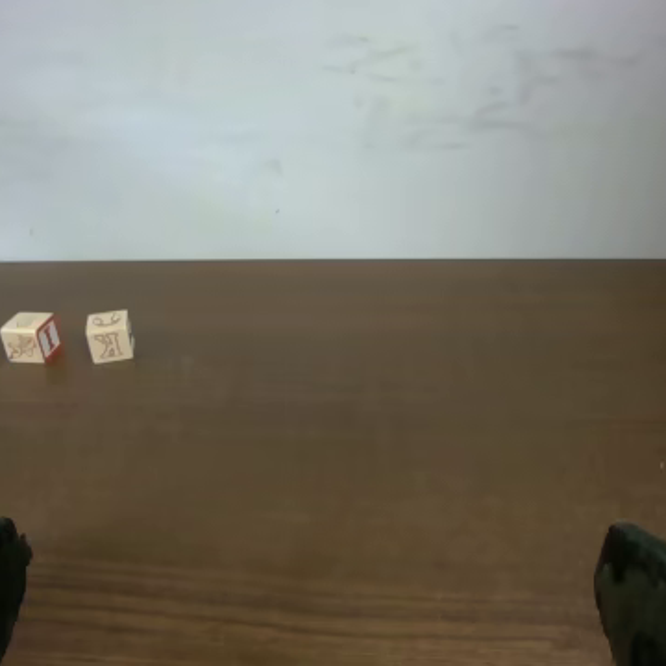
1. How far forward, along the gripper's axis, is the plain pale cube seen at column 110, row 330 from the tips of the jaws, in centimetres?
34.1 cm
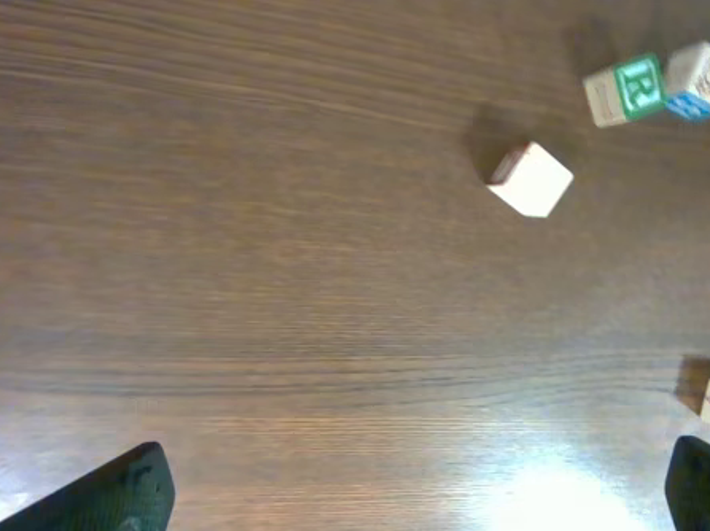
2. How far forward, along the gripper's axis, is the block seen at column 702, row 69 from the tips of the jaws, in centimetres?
25.7 cm
